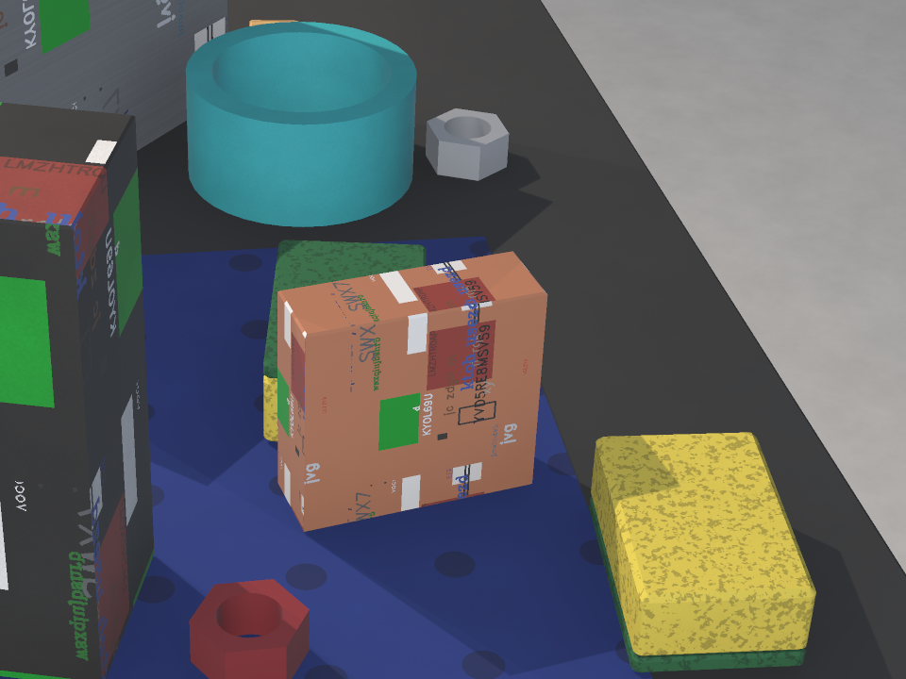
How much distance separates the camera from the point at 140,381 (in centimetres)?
64.8

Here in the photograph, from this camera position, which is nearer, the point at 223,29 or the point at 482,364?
the point at 482,364

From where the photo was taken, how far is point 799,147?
259.3 centimetres

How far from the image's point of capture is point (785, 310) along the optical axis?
227.7 cm

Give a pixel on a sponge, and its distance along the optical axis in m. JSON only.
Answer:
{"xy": [699, 553], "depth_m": 0.660}

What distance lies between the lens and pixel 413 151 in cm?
93.8

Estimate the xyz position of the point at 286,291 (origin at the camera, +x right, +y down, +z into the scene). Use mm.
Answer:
(-54, -16, 685)

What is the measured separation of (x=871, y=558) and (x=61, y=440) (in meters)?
0.283

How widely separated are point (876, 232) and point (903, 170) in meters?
0.164

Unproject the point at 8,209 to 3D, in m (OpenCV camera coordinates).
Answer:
(-0.117, -0.034, 0.557)

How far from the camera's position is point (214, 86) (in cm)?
87.7

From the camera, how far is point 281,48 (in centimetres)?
92.7

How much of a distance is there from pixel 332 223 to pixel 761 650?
0.304 m

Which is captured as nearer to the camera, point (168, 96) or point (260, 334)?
point (260, 334)

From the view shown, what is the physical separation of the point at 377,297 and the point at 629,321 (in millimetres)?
173

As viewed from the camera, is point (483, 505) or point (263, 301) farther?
point (263, 301)

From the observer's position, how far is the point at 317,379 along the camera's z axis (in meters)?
0.675

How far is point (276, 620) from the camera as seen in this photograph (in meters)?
0.657
